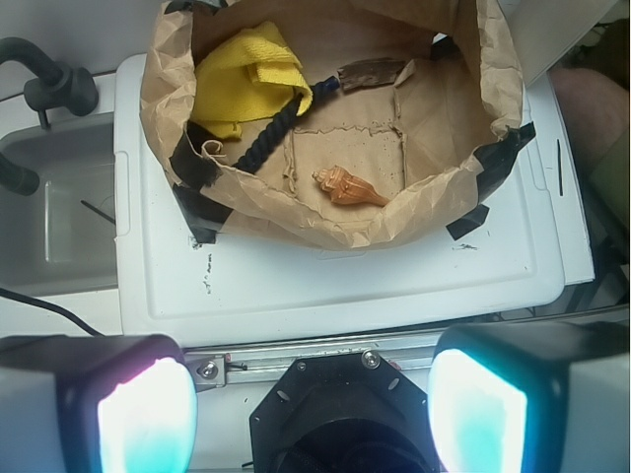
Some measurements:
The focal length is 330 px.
| Euclidean the grey sink at column 59, row 212–the black faucet at column 55, row 88 (cm) | 16 |
| which farther the grey sink at column 59, row 212 or the black faucet at column 55, row 88 | grey sink |
| the surface at column 81, row 287 distance from the surface at column 448, row 278 (cm) | 35 |
